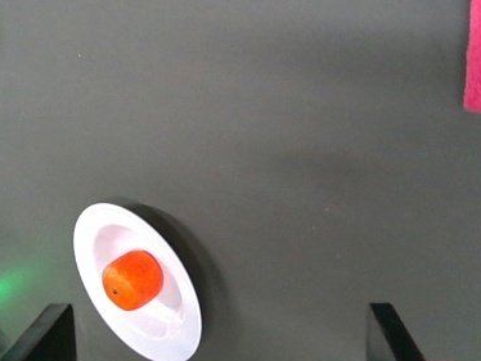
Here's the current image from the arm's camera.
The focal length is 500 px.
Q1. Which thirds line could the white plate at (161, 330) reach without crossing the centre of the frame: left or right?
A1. left

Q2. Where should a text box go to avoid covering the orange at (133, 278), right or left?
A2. right

